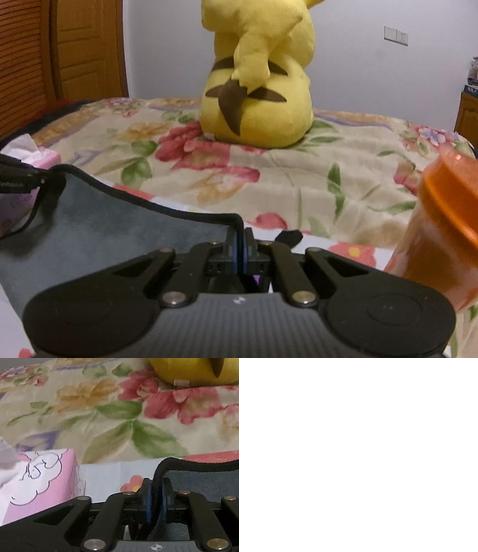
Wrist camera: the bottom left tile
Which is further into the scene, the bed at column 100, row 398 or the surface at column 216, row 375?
the bed at column 100, row 398
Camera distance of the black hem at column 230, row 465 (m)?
0.199 m
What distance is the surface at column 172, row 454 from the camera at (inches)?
10.8 in
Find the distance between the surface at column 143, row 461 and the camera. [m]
0.243 m
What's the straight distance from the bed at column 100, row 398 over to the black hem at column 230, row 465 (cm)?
29.9 cm
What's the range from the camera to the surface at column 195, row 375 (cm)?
36.0 cm
